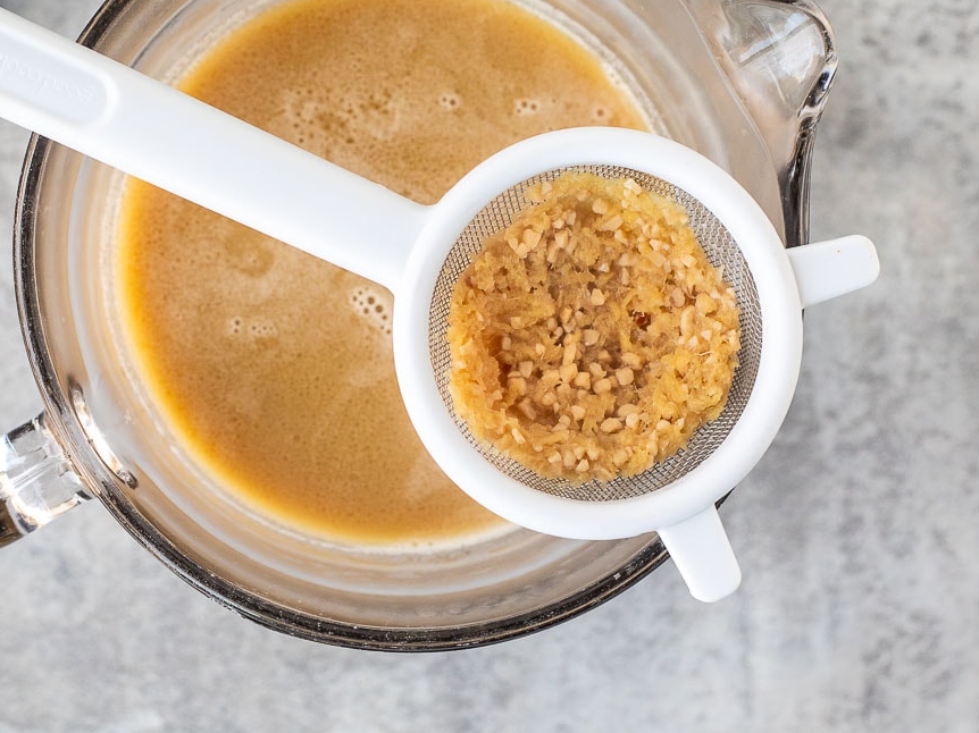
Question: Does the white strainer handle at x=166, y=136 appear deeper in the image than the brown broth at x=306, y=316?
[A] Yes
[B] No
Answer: [B] No

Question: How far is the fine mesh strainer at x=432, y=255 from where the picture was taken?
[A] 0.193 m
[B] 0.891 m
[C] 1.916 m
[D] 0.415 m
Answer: [D] 0.415 m

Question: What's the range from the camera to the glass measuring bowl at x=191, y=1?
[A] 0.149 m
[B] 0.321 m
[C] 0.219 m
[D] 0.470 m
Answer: [D] 0.470 m

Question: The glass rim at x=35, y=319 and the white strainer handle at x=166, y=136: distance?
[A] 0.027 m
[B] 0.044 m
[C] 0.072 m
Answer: [C] 0.072 m

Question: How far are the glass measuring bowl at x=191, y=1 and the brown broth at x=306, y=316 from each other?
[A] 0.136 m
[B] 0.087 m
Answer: [B] 0.087 m

